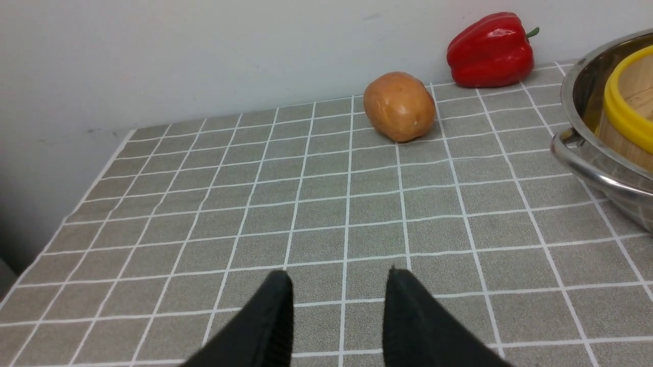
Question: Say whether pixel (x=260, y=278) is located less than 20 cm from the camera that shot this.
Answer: no

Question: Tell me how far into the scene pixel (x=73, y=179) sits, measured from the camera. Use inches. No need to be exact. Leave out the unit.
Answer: 22

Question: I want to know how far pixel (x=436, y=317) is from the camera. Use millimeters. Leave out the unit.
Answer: 90

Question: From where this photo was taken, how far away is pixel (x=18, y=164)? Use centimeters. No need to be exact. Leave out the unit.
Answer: 55

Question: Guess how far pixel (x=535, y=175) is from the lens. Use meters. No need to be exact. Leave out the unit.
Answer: 0.34

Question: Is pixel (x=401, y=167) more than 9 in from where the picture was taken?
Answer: yes

